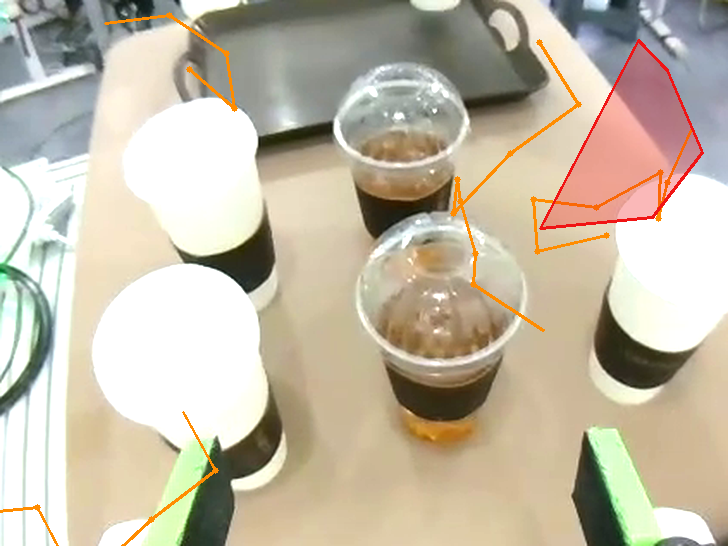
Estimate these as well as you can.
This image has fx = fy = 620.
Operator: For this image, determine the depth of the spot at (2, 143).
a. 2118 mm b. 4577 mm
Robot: a
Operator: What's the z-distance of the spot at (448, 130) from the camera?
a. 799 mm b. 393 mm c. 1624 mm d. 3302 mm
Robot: b
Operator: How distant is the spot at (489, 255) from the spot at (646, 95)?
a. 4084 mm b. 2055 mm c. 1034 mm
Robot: b
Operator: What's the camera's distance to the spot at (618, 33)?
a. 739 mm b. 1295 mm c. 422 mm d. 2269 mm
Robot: d
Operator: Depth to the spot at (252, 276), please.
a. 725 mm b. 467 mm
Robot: b
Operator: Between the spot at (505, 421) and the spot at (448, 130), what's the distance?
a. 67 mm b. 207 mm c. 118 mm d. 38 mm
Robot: b
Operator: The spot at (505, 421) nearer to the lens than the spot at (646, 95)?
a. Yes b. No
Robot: a
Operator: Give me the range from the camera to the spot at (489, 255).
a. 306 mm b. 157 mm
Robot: a
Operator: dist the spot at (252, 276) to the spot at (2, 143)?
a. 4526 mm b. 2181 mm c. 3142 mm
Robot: b
